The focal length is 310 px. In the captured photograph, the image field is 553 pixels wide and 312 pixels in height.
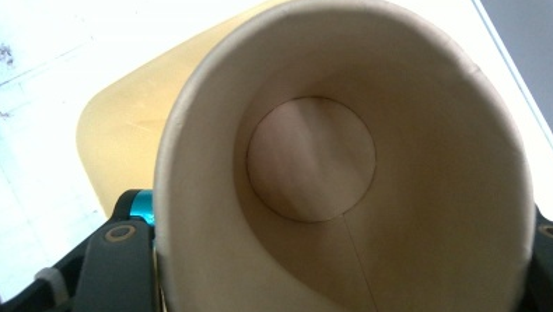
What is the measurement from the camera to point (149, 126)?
182 mm

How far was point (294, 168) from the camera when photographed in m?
0.161

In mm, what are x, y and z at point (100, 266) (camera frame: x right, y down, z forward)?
(-33, 21, 57)

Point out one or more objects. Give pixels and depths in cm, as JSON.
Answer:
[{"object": "cup", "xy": [315, 160], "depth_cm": 16.1}]

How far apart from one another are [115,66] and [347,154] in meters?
0.236

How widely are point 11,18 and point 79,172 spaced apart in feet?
0.505

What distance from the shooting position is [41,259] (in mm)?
273

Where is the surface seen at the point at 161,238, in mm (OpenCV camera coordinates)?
(-23, 16, 61)

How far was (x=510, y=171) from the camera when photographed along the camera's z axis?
0.196 feet

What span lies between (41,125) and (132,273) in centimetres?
29.6

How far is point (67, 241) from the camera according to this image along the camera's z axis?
0.273 m

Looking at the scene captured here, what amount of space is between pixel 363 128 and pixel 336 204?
1.70 inches

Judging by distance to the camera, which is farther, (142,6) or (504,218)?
(142,6)

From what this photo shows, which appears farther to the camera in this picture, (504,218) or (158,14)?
(158,14)

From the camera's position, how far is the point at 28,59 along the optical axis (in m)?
0.281

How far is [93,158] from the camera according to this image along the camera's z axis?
0.465 ft

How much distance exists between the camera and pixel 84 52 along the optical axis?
0.281 meters

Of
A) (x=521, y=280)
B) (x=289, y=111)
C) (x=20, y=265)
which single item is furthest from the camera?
(x=20, y=265)
